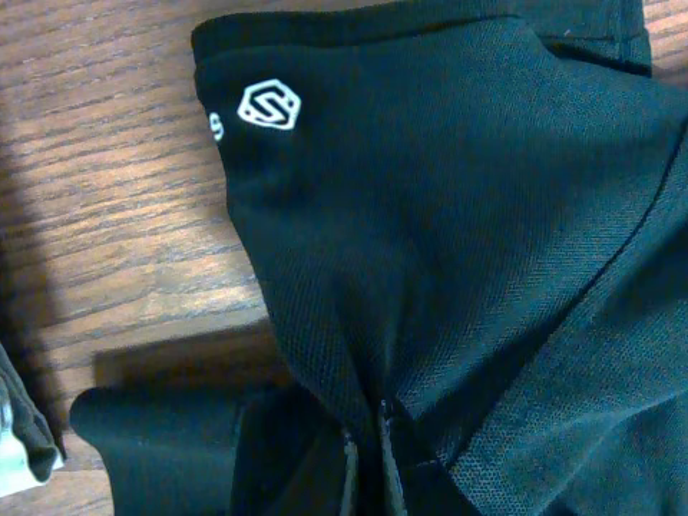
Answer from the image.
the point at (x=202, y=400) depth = 163mm
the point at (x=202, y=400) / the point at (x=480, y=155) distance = 127mm
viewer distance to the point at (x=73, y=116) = 165mm
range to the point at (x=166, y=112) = 165mm
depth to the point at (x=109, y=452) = 169mm
